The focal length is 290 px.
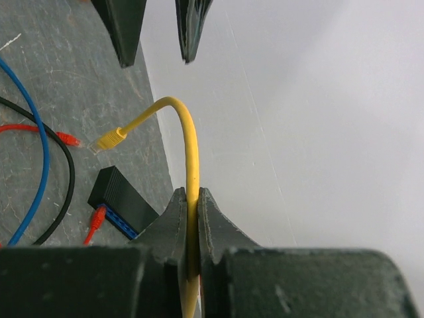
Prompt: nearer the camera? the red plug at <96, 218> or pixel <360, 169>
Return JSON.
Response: {"estimate": "red plug at <96, 218>"}

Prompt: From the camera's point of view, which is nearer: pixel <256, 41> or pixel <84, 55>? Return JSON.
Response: {"estimate": "pixel <84, 55>"}

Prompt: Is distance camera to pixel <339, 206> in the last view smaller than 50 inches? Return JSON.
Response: {"estimate": true}

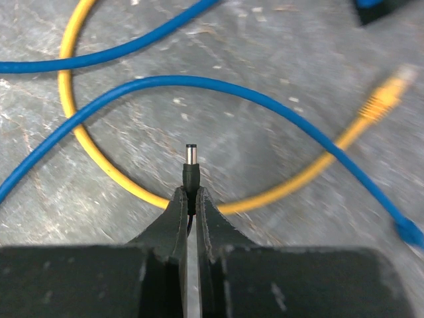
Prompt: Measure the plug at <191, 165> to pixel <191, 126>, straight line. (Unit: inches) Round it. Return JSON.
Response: {"estimate_in": 2}

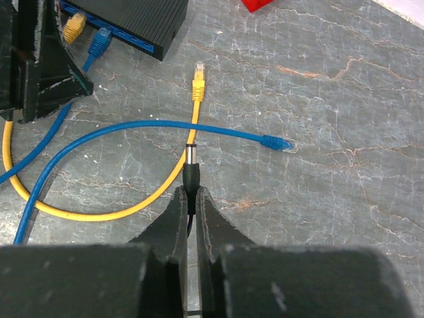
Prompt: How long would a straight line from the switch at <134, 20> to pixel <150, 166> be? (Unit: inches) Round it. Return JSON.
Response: {"estimate_in": 6}

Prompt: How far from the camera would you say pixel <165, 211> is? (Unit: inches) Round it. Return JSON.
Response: {"estimate_in": 4}

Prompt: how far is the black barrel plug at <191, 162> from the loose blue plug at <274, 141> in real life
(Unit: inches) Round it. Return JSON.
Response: {"estimate_in": 8}

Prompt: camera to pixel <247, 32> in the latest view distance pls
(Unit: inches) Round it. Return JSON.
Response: {"estimate_in": 14}

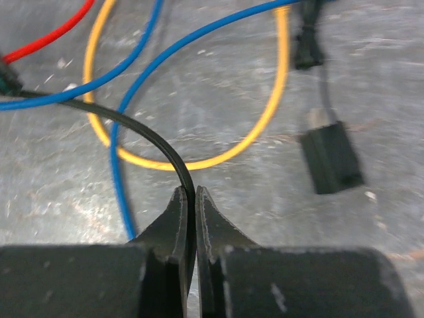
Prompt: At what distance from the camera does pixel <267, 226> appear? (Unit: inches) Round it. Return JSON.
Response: {"estimate_in": 9}

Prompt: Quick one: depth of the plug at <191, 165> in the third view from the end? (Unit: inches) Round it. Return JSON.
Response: {"estimate_in": 5}

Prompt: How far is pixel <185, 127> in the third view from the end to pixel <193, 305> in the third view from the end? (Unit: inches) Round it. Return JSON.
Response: {"estimate_in": 5}

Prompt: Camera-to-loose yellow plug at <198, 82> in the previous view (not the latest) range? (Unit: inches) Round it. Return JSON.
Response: {"estimate_in": 12}

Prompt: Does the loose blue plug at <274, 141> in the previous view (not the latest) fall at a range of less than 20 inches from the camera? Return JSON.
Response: {"estimate": true}

